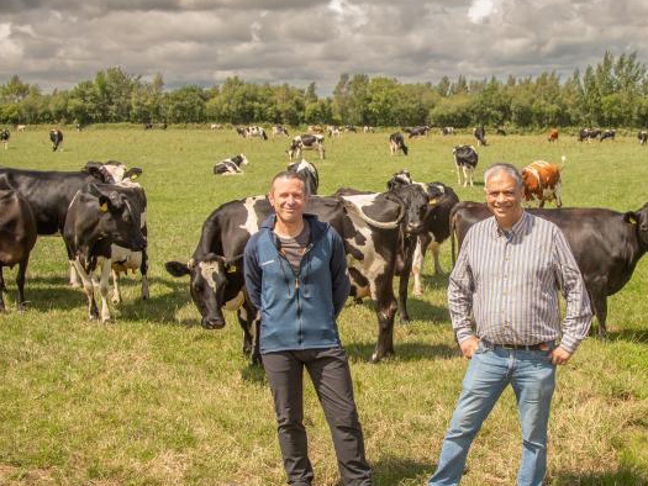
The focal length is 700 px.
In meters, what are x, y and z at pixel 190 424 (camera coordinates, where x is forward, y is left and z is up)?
(7.15, 1.27, -1.78)

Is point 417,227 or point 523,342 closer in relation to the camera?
point 523,342

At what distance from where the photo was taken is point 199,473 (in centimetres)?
620

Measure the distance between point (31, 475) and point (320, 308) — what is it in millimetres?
3000

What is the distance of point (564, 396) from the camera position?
7.30 m

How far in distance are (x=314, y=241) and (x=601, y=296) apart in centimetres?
564

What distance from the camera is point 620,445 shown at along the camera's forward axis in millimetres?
6188

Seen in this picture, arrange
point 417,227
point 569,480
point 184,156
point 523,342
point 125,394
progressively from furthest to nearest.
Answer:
point 184,156 > point 417,227 > point 125,394 > point 569,480 > point 523,342

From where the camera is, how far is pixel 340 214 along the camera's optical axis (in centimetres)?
920

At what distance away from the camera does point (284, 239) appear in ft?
17.5

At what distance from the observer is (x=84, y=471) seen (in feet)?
20.8

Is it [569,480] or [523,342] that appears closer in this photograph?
[523,342]

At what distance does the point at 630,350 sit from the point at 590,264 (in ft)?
4.31

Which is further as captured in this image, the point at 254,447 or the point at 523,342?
the point at 254,447

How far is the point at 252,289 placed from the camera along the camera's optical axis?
5.44m

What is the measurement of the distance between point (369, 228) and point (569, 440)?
153 inches

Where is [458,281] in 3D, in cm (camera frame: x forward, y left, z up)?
(490, -97, -28)

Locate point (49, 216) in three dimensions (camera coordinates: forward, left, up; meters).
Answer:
(13.55, 4.88, 0.49)

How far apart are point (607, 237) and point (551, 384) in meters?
5.54

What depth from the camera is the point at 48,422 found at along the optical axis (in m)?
7.37

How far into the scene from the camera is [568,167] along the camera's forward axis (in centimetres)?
3583

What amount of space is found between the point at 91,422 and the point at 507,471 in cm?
410

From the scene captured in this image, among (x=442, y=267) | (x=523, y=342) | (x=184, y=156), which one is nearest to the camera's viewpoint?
(x=523, y=342)
